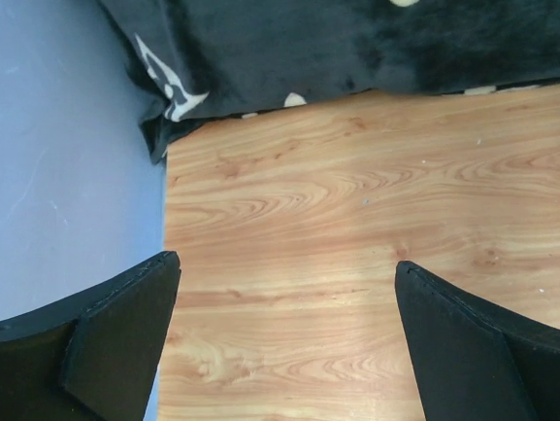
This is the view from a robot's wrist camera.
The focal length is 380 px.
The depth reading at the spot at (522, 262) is 38.7 centimeters.
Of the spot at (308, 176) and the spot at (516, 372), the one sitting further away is the spot at (308, 176).
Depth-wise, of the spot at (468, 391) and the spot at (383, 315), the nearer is the spot at (468, 391).
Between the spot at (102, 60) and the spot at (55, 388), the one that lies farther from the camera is the spot at (102, 60).
